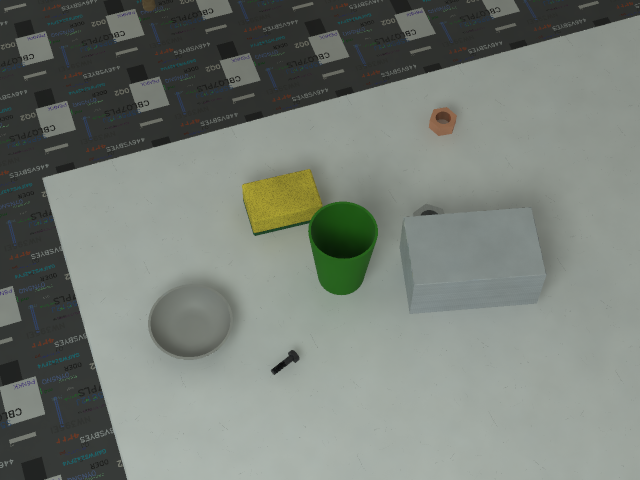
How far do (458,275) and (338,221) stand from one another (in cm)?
15.8

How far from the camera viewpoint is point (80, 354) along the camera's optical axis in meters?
2.37

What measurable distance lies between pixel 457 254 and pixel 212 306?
299 mm

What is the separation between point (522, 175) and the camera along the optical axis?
1.62 metres

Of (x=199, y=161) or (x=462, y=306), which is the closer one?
(x=462, y=306)

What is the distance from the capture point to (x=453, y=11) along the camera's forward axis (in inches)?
111.33

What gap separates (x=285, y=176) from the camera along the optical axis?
5.162 ft

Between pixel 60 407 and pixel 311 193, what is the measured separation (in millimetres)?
964

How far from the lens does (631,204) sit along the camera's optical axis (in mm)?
1600

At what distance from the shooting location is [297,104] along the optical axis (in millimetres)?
2687

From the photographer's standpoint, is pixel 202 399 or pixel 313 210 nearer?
pixel 202 399

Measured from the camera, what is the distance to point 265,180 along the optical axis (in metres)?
1.57

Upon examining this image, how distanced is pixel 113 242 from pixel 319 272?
26.8 centimetres

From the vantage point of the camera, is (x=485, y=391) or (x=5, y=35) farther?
(x=5, y=35)

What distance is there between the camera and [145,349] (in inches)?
58.52

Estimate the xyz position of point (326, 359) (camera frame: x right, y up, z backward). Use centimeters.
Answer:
(0.8, -14.1, -148.2)

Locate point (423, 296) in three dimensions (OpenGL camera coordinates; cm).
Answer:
(12.2, -6.7, -147.9)
